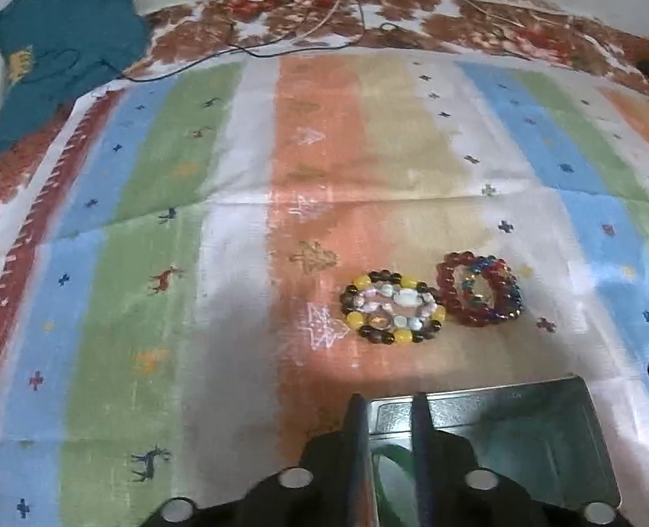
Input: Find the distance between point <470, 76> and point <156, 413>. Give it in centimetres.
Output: 65.9 cm
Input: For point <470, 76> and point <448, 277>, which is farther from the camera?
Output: point <470, 76>
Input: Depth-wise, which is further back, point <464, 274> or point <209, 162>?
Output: point <209, 162>
